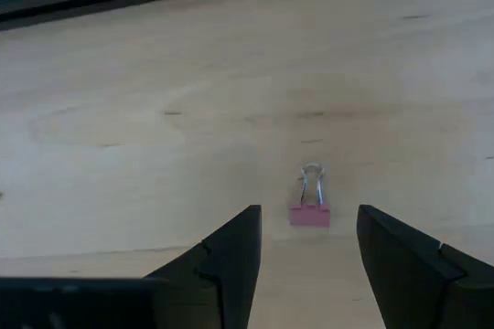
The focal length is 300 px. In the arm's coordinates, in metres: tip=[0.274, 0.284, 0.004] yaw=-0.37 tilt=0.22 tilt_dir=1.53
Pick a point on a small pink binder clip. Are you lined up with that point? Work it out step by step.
Small pink binder clip: at (309, 209)
Spot straight below the gripper: (301, 211)
Gap right in the picture ~ 0.003 m
Gap up in the picture ~ 0.000 m
Picture right, in the arm's axes = (cos(yaw), sin(yaw)) = (cos(-0.37), sin(-0.37)) = (0.932, -0.362)
Picture up, in the arm's axes = (-sin(yaw), cos(yaw)) = (0.362, 0.932)
Move = gap right * picture right + gap up * picture up = 0.003 * (0.932, -0.362) + 0.000 * (0.362, 0.932) = (0.003, -0.001) m
Goal = tip + move = (0.274, 0.284) + (0.003, -0.001) = (0.277, 0.283) m
Length of the move = sqrt(0.003**2 + (-0.001)**2) = 0.003 m
Lined up (within 0.02 m)? 0.003 < 0.02, so yes
